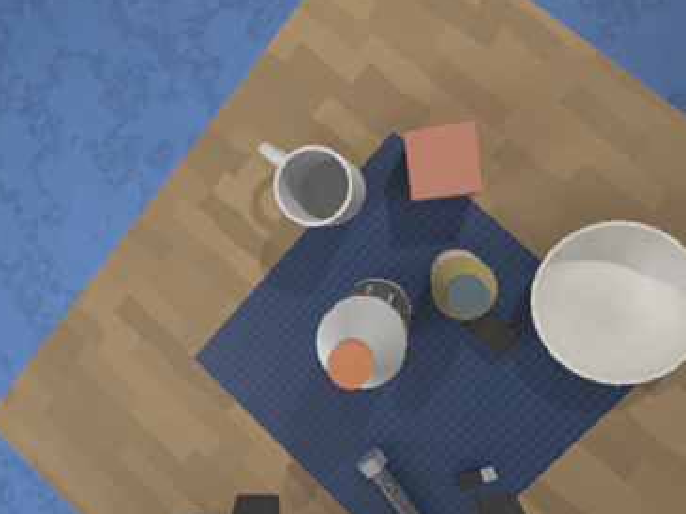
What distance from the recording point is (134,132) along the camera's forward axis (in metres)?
1.276

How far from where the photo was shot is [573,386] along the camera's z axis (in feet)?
1.554

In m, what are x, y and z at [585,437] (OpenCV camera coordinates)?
(0.230, 0.171, 0.476)

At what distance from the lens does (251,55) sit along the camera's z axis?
120.7 cm

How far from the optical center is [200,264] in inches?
20.72

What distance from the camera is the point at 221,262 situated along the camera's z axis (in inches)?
20.56

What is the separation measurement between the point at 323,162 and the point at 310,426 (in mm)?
274

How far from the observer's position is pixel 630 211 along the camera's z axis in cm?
45.2

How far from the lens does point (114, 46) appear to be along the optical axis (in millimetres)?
1266

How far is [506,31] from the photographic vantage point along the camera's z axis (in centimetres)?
45.6

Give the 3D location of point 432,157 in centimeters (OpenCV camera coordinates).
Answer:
(7.7, -8.7, 41.9)
